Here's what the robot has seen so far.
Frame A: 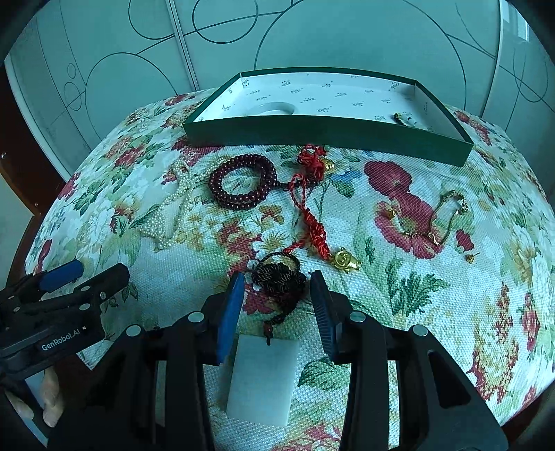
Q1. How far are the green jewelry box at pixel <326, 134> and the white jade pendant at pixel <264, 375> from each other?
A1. 20.4 centimeters

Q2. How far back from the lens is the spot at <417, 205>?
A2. 15.2 centimeters

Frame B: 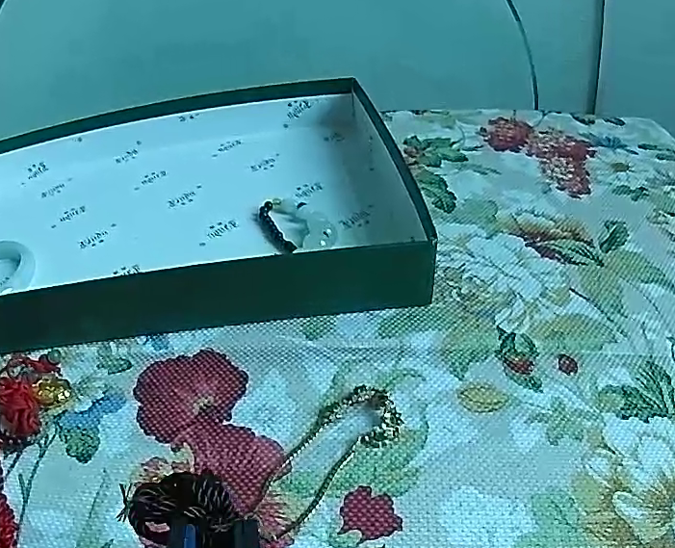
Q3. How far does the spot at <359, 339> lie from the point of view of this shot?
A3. 25.2 centimeters

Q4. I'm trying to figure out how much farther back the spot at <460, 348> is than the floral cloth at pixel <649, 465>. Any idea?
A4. 5.0 centimeters

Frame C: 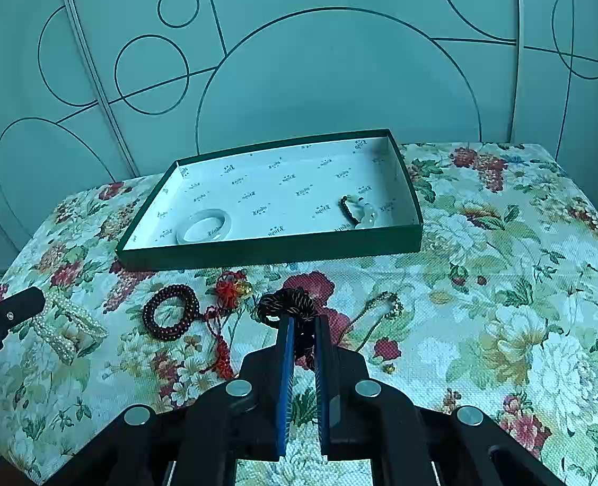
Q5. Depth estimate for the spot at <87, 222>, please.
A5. 47.8 centimeters

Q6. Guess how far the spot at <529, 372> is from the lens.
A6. 18.8 centimeters

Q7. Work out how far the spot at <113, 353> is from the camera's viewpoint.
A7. 27.1 centimeters

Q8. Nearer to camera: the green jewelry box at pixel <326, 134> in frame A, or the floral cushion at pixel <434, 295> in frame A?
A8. The floral cushion

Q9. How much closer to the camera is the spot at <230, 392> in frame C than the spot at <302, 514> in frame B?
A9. 10.8 centimeters

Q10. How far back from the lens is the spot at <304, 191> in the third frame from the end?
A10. 16.6 centimeters

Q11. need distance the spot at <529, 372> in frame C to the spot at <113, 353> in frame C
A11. 36.7 centimeters

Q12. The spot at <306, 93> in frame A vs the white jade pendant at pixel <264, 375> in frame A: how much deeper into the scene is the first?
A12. 19.8 centimeters

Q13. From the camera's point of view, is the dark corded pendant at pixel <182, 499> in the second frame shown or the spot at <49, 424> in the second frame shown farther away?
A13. The spot at <49, 424> in the second frame shown

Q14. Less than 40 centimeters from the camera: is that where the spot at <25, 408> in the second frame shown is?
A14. Yes

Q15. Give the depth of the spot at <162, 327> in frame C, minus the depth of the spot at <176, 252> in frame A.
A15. 12.5 centimeters

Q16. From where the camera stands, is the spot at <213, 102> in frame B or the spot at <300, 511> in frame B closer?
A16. The spot at <300, 511> in frame B

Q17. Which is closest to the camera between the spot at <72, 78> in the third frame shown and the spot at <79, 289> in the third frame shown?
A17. The spot at <79, 289> in the third frame shown

